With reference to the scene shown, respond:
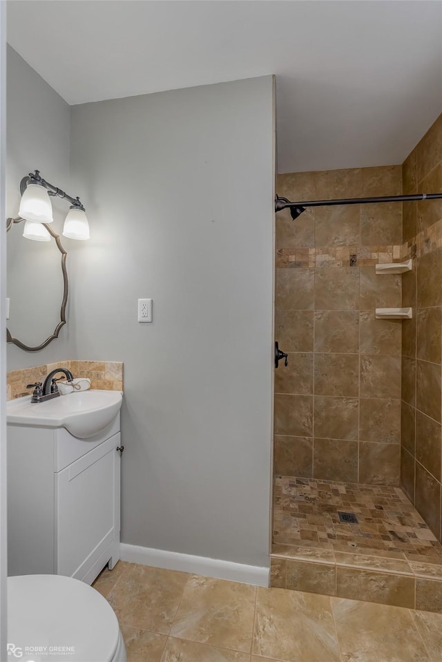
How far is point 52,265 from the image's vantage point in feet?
5.77

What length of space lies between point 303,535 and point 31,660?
142 cm

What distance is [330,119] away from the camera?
1.96 meters

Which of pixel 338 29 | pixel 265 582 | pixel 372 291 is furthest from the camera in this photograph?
pixel 372 291

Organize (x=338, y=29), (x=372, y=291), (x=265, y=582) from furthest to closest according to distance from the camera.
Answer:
1. (x=372, y=291)
2. (x=265, y=582)
3. (x=338, y=29)

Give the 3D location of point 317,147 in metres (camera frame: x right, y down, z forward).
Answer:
(0.64, -1.22, 2.25)

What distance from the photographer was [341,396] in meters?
2.57

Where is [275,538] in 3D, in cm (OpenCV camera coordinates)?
(29, 109, 178)

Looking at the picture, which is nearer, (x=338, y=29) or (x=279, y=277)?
(x=338, y=29)

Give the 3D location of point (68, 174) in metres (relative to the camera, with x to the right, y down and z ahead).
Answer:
(-0.84, -0.86, 1.85)

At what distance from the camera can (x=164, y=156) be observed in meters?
1.73

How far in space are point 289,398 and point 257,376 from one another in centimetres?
110

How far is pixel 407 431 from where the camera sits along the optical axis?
237 cm

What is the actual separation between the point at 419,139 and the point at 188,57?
61.1 inches

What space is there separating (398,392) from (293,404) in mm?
773

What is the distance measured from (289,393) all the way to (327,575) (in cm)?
124

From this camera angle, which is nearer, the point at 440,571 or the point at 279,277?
the point at 440,571

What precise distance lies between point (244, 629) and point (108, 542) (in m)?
0.74

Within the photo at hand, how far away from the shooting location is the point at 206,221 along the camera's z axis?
5.52 ft

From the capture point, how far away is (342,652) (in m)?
1.31

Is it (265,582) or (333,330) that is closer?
(265,582)

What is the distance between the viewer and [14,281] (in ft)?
5.04

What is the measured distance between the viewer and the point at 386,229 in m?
2.48
